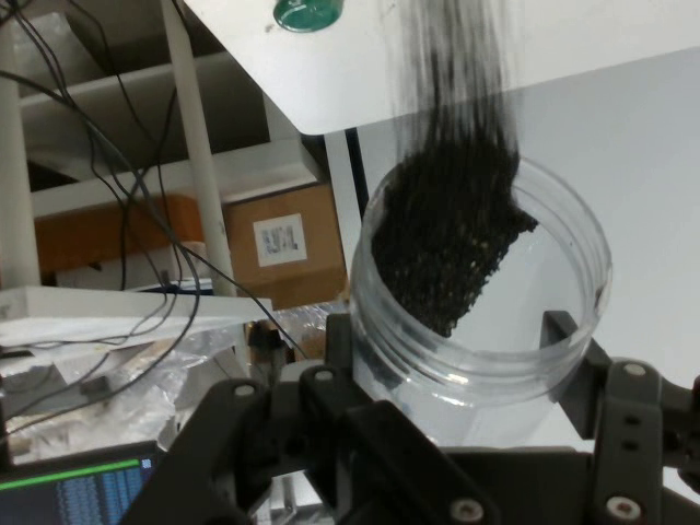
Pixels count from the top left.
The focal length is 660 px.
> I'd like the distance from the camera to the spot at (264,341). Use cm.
Approx. 306.0 cm
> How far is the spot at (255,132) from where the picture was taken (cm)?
Approx. 158.8 cm
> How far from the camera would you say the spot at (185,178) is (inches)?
Approx. 47.8 in
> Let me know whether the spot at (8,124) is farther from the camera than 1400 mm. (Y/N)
N
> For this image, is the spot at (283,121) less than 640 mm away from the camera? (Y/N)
N
